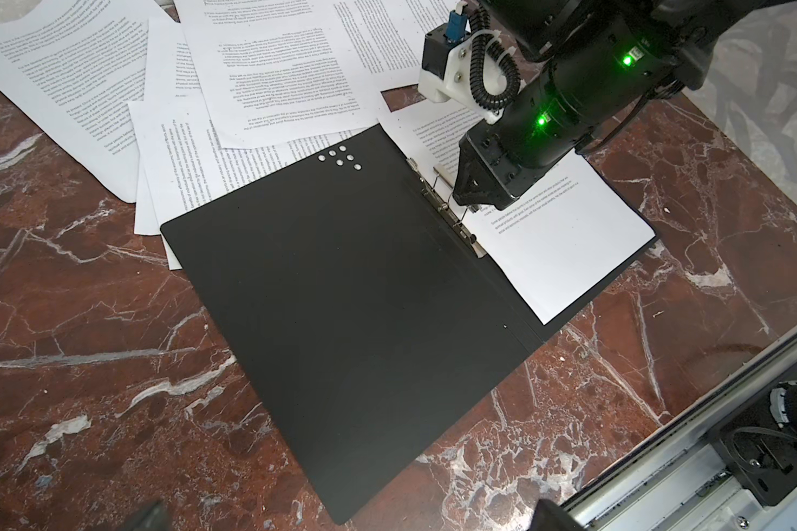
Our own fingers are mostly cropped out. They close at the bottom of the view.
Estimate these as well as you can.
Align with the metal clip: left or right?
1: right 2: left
1: right
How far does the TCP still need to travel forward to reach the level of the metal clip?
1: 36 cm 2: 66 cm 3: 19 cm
1: 36 cm
